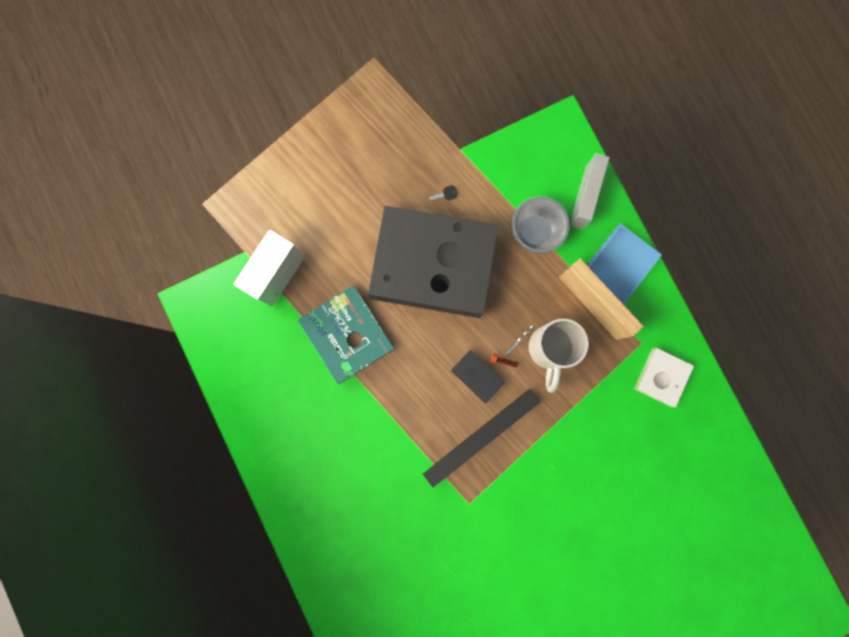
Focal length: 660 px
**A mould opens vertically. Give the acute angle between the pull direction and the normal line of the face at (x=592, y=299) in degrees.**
89 degrees

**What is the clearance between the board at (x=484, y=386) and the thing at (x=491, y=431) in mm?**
25 mm

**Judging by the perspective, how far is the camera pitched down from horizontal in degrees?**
84 degrees

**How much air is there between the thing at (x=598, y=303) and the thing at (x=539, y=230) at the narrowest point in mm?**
35 mm

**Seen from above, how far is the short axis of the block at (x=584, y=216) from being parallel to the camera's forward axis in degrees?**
73 degrees

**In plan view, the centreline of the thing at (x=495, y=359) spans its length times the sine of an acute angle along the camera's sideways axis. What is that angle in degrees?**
74 degrees

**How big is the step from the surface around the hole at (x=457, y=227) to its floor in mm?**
5 mm

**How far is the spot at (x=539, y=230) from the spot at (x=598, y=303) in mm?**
156 mm

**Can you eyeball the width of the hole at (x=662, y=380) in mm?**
27 mm

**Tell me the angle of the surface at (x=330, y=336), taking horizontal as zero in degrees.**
0 degrees

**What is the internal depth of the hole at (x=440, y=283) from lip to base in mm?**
50 mm

